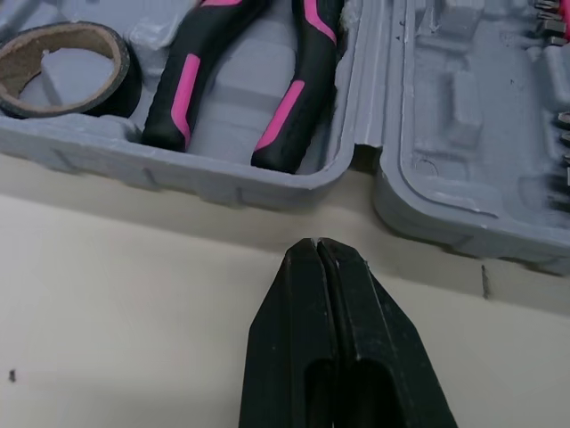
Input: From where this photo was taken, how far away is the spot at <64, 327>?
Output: 0.09 meters
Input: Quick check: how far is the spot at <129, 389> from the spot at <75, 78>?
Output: 0.09 meters
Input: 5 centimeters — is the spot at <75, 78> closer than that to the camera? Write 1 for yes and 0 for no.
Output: 0
